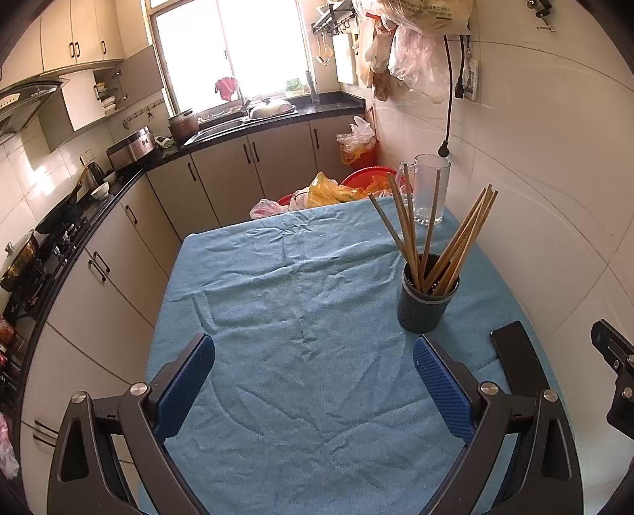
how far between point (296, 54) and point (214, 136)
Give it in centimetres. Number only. 93.9
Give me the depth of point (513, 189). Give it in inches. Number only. 16.9
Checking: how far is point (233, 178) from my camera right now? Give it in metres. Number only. 1.449
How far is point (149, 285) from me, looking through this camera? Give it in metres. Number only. 1.192
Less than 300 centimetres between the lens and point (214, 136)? Yes
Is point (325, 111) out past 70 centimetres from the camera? Yes
